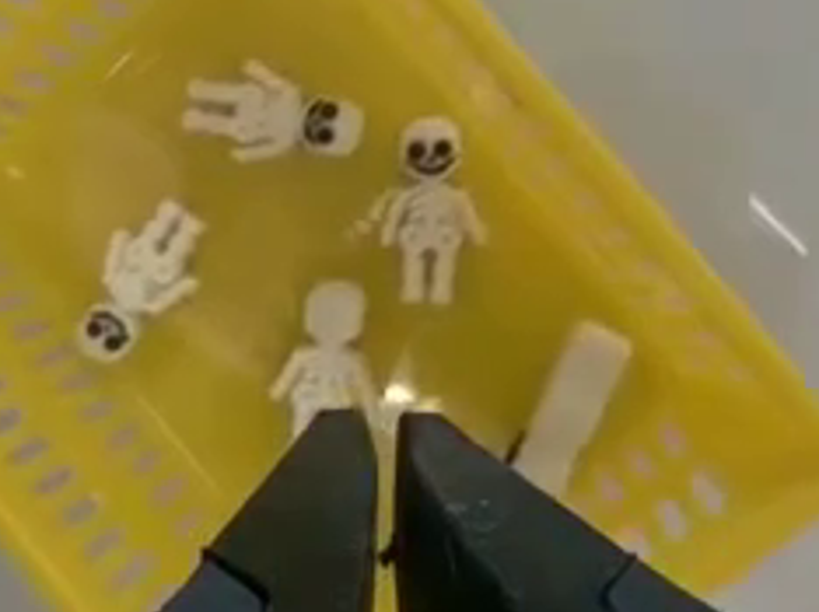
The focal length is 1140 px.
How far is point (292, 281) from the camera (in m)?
0.225
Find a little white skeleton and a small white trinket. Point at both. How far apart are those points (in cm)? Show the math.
Little white skeleton: pixel (421, 215), depth ≈ 21.3 cm
Small white trinket: pixel (148, 285), depth ≈ 22.3 cm
Difference in the image plane ≈ 5.4 cm
Depth difference = 22.3 − 21.3 = 1.0 cm
Straight-line distance = √(difference in the image plane² + depth difference²) = √(5.4² + 1.0²) = 5.5 cm
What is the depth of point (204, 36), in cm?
22.3
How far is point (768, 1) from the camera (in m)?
0.210
